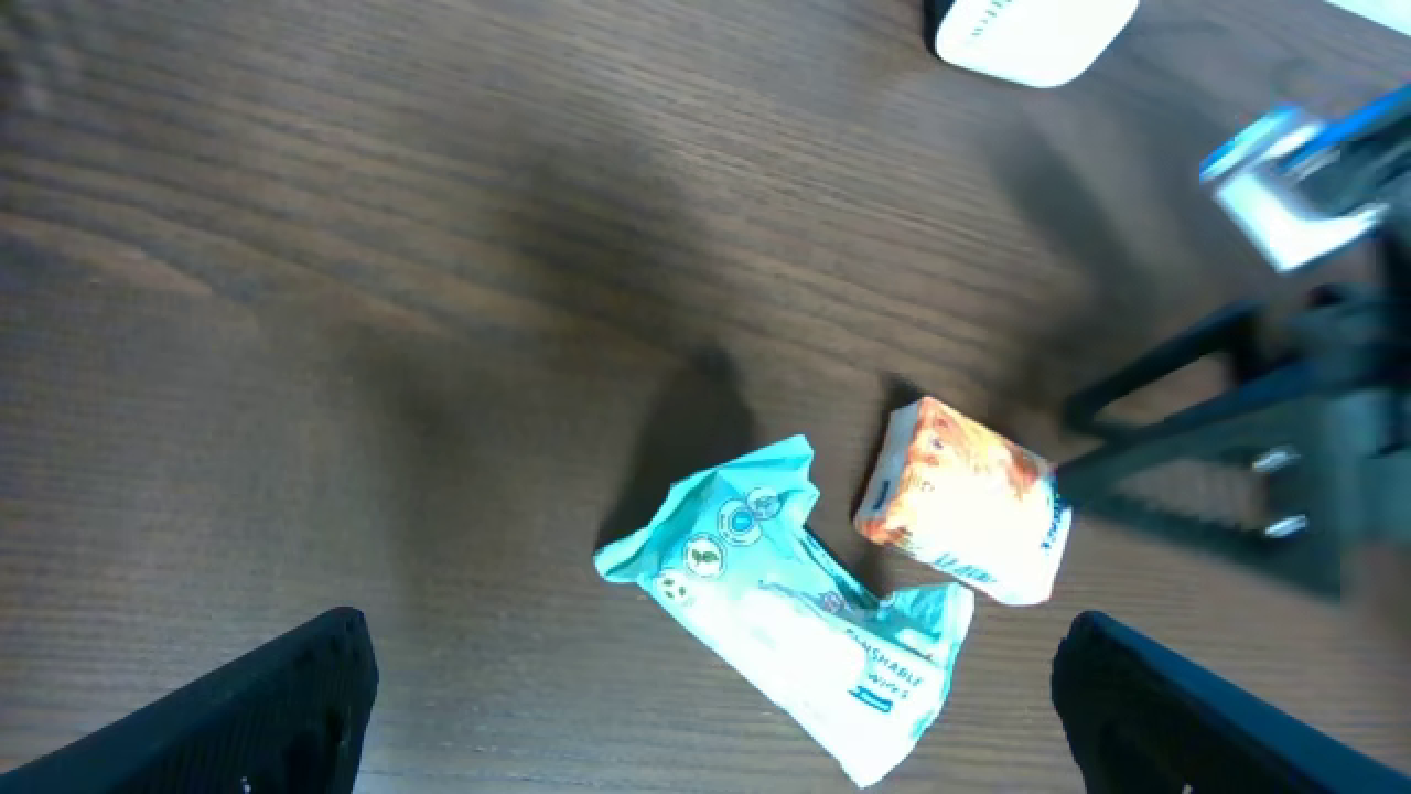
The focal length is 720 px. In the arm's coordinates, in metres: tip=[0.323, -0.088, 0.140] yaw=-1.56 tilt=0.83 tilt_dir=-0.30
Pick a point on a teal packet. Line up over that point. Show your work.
Teal packet: at (845, 653)
Going straight down, the gripper lands at: (555, 642)
Gap right in the picture ≈ 0.079 m
Gap up in the picture ≈ -0.002 m
Picture right, in the arm's axes = (cos(yaw), sin(yaw)) = (cos(-1.56), sin(-1.56)) = (0.011, -1.000)
Picture up, in the arm's axes = (-sin(yaw), cos(yaw)) = (1.000, 0.011)
Move = gap right * picture right + gap up * picture up = 0.079 * (0.011, -1.000) + (-0.002) * (1.000, 0.011) = (-0.001, -0.079) m
Goal = tip + move = (0.323, -0.088) + (-0.001, -0.079) = (0.322, -0.167) m
Distance to move = sqrt((-0.001)^2 + (-0.079)^2) = 0.079 m
Lined up to begin with (within 0.02 m)? 0.079 >= 0.02, so no
